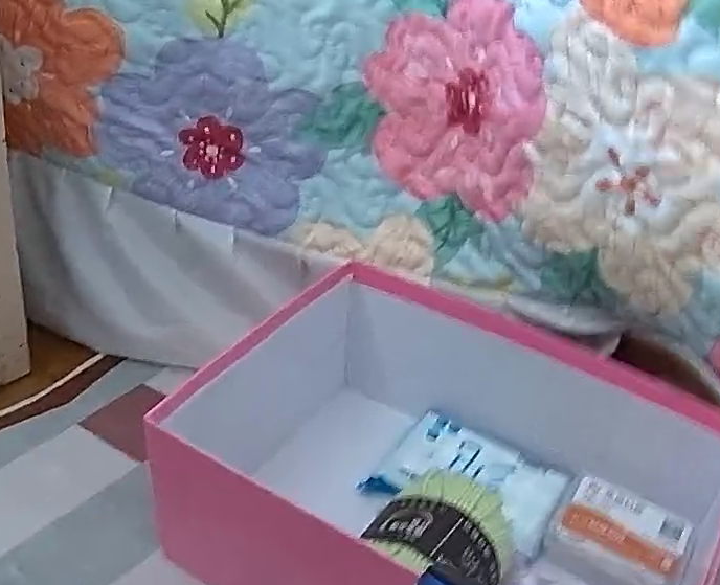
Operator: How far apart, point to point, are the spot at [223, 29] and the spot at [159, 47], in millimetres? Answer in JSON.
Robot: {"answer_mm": 46}
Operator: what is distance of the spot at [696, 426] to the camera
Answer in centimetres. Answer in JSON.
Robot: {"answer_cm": 43.0}
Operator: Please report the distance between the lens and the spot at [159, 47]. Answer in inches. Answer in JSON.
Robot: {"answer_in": 20.1}
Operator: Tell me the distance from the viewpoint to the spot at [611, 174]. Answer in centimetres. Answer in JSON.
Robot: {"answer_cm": 42.3}
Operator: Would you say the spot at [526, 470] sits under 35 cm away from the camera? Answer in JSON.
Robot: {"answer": false}
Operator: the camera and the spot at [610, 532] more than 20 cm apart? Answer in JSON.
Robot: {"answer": true}
